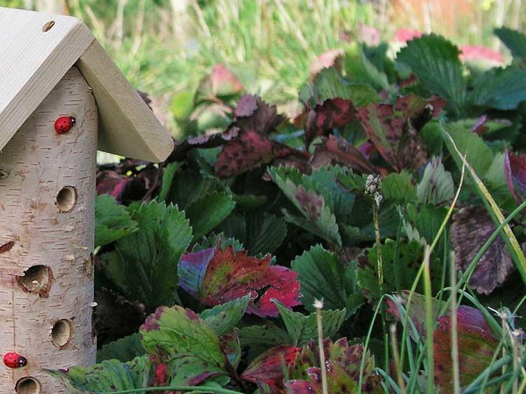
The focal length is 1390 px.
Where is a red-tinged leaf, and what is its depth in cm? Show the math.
Location: (237, 279)
Endpoints: (178, 268), (298, 292)
Size in the image = sqrt((298 - 178)^2 + (292 - 268)^2) = 122 px
True size: about 7.9 cm
Distance from the camera = focal length * true size / size in the image = 1390 * 7.9 / 122 = 90.0 cm
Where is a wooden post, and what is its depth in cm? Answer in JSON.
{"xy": [27, 279], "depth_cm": 78.8}
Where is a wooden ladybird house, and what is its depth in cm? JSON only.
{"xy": [21, 205], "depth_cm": 77.3}
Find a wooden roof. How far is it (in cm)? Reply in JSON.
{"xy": [8, 92], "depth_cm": 74.3}
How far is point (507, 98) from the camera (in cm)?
118.3
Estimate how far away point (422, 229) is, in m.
0.941
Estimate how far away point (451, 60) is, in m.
1.184
